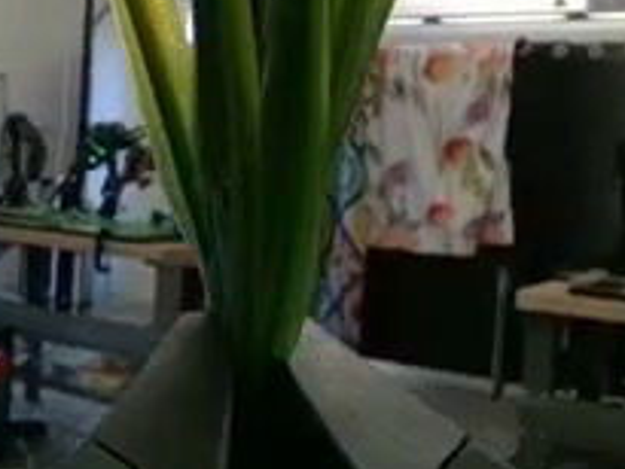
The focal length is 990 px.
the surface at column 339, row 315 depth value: 517.1 cm
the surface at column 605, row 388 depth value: 276.7 cm
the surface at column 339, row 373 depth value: 9.1 cm
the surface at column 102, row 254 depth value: 313.7 cm
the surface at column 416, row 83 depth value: 511.7 cm
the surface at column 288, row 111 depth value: 9.9 cm
